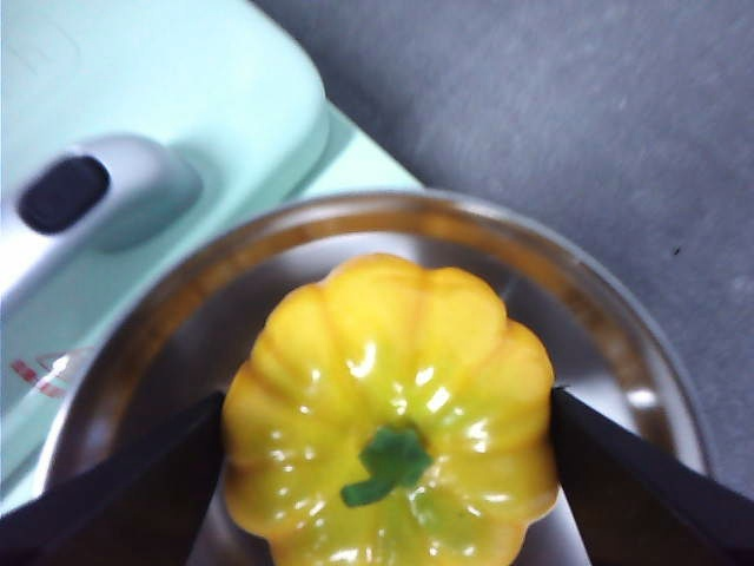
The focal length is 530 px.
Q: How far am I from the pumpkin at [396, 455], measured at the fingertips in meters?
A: 0.017 metres
